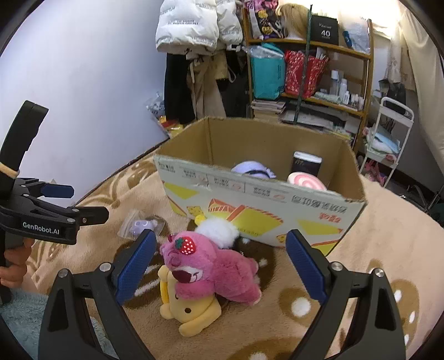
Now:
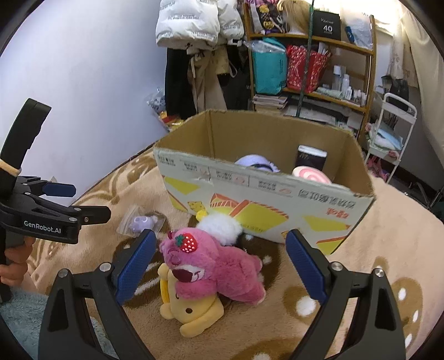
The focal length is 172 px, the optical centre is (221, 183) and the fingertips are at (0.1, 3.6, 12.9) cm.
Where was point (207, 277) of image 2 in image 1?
[206, 278]
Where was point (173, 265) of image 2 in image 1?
[173, 266]
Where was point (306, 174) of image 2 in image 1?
[301, 180]
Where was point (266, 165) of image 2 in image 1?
[262, 171]
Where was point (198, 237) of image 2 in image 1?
[197, 240]
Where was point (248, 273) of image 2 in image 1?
[244, 274]
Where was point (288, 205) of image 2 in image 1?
[282, 210]
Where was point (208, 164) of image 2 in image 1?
[206, 171]
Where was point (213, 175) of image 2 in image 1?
[211, 182]
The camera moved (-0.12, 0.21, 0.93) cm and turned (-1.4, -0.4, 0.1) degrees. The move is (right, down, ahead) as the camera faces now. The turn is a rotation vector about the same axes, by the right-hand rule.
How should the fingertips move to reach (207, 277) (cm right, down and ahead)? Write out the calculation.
In image 1: (206, 278)
Lens distortion: too large to triangulate
Estimated depth: about 13.7 cm
Right of the camera: about -1.2 cm
Down from the camera: about 8.4 cm
From the fingertips = (right, down, depth) - fingertips = (-1.2, 8.4, 13.7) - (0.1, 3.6, 12.9) = (-1.3, 4.8, 0.8) cm
Is that point where the fingertips would close? no
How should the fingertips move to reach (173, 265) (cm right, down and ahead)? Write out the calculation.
In image 1: (173, 266)
Lens distortion: too large to triangulate
Estimated depth: about 13.4 cm
Right of the camera: about -4.1 cm
Down from the camera: about 7.1 cm
From the fingertips = (right, down, depth) - fingertips = (-4.1, 7.1, 13.4) - (0.1, 3.6, 12.9) = (-4.2, 3.5, 0.5) cm
Is that point where the fingertips would close? no
